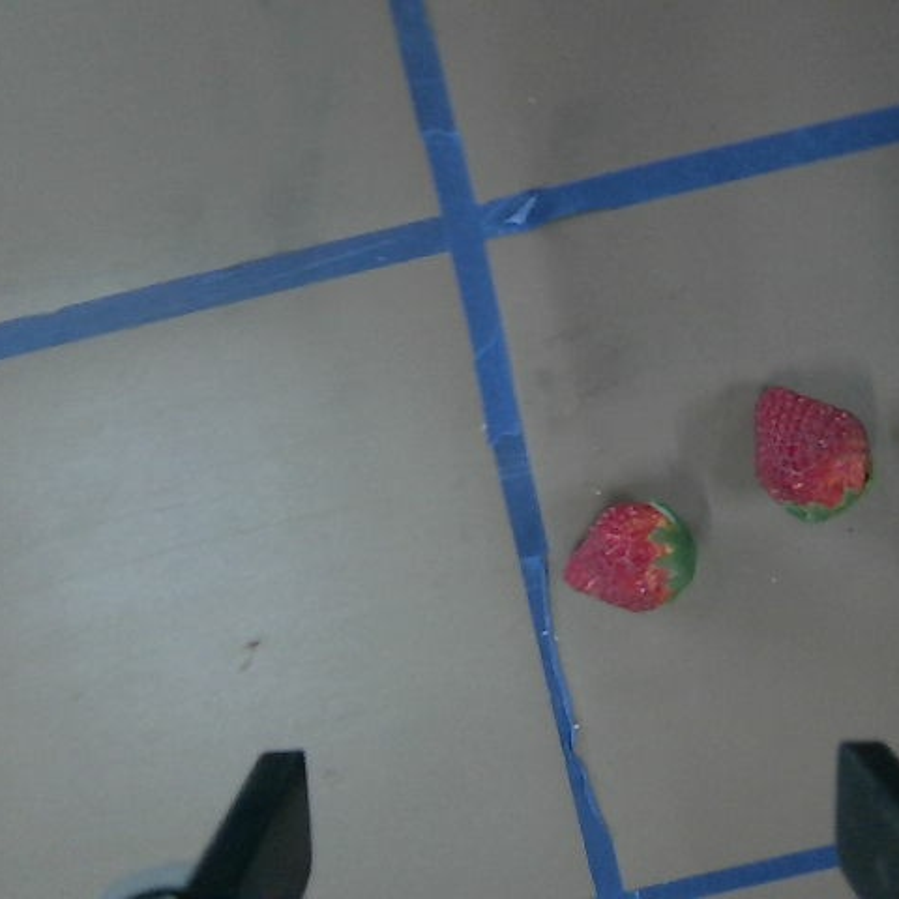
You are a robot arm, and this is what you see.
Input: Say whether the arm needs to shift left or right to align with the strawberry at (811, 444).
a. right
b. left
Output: a.
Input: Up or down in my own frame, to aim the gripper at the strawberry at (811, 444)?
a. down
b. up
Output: b.
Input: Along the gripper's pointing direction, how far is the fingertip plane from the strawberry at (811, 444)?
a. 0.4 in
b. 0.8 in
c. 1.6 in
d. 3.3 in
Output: d.
